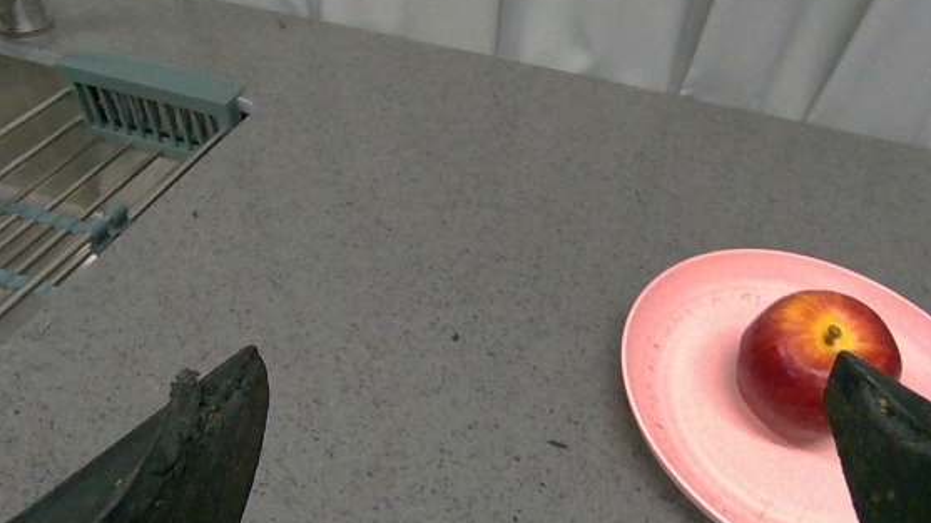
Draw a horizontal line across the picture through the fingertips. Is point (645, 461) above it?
No.
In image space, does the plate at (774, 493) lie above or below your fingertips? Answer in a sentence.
In the camera image, the plate at (774, 493) is below the fingertips.
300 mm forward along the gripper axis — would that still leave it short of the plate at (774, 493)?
no
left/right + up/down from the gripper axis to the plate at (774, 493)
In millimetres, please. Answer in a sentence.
To line the gripper up with the plate at (774, 493) in its own frame, it should move 148 mm right and 221 mm down.
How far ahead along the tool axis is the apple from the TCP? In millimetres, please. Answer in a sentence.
Only counting the approach direction, the apple is forward of the fingertip plane by 197 mm.
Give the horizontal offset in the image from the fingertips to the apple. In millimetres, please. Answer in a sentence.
In the left-right direction, the apple is displaced from the claw by 153 mm right.
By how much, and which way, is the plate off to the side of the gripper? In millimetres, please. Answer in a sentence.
Relative to the jaws, the side-to-side position of the plate is 148 mm right.
